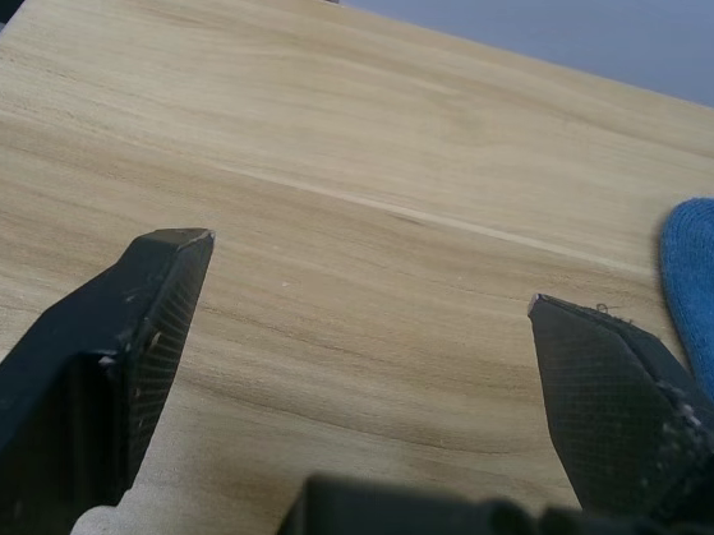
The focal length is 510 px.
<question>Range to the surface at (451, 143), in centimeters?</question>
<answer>19.1 cm</answer>
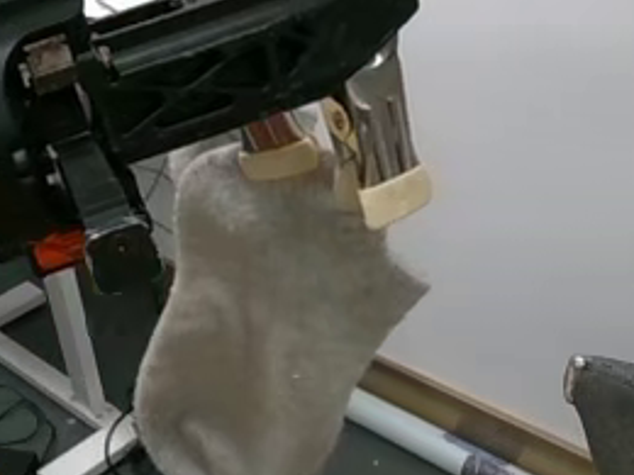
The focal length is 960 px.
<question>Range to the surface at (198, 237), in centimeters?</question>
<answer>26.0 cm</answer>
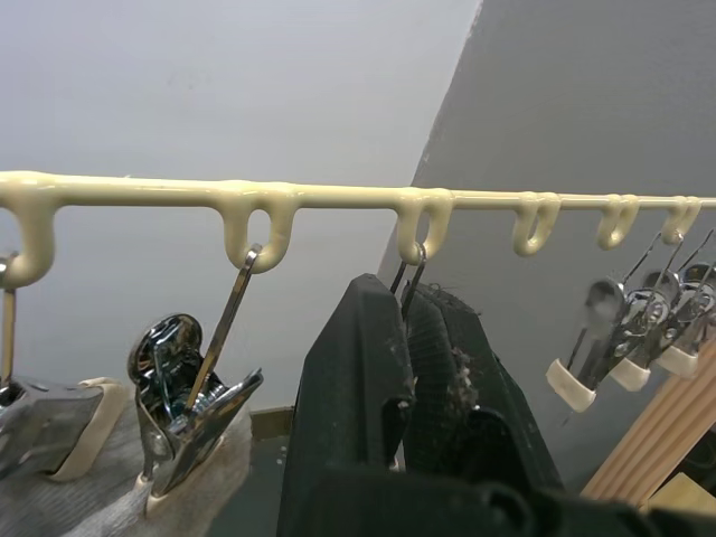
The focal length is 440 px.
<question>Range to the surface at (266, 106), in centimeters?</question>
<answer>72.9 cm</answer>
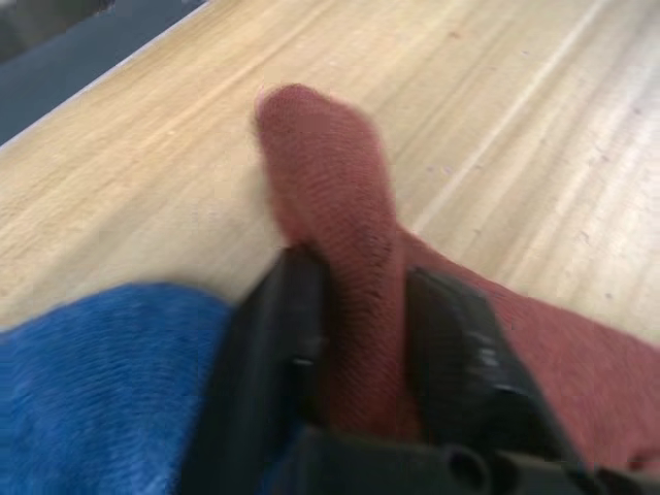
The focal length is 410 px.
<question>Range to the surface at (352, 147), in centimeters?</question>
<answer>8.8 cm</answer>
